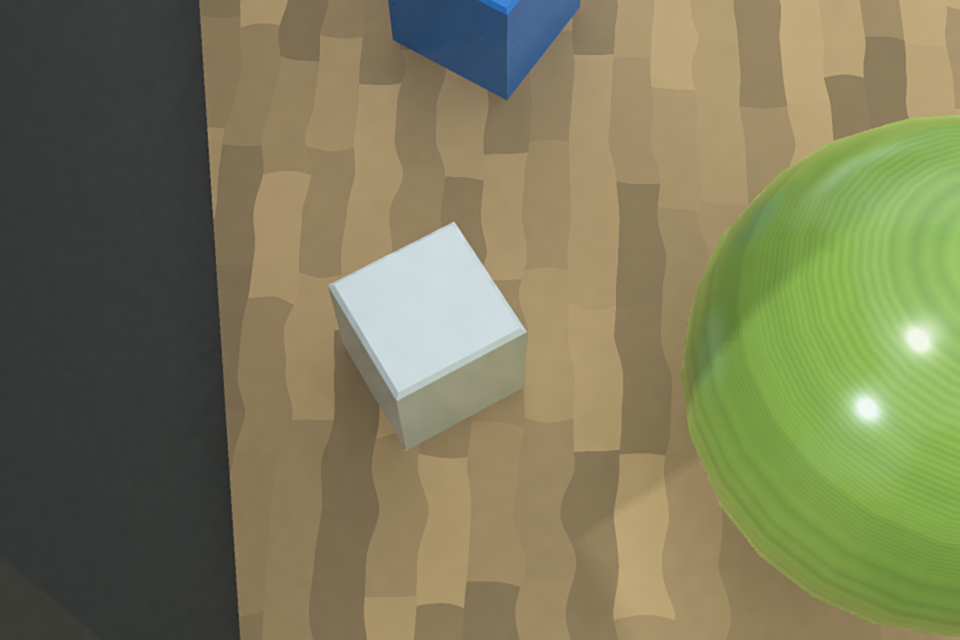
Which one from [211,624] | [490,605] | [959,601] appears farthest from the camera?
[490,605]

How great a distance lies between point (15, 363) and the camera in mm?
126

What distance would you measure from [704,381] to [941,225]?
0.138 ft

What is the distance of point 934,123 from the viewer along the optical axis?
202mm

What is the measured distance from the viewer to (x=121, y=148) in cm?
18.9

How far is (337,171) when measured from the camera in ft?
0.907

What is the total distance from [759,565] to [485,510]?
5.0 cm

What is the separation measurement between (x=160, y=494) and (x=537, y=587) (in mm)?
80

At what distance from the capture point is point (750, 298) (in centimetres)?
19.4

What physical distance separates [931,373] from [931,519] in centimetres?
2.0

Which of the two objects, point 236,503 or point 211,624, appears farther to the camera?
point 236,503

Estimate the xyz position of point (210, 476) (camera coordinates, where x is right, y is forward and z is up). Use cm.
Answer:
(-4.6, 22.6, -2.7)

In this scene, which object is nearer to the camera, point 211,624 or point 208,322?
point 211,624

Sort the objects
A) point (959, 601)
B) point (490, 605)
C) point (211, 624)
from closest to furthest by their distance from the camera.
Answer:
point (959, 601) < point (211, 624) < point (490, 605)

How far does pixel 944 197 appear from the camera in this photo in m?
0.185

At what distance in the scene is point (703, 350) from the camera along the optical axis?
204 mm

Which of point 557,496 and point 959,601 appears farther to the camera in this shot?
point 557,496

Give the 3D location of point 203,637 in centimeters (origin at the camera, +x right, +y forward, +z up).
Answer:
(-4.2, 20.0, -4.8)

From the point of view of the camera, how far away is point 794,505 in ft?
0.623

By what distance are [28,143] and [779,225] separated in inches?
4.25

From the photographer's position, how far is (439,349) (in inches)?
9.03

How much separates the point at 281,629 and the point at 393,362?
0.170ft

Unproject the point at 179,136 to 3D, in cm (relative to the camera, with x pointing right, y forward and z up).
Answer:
(-5.5, 24.3, 3.4)
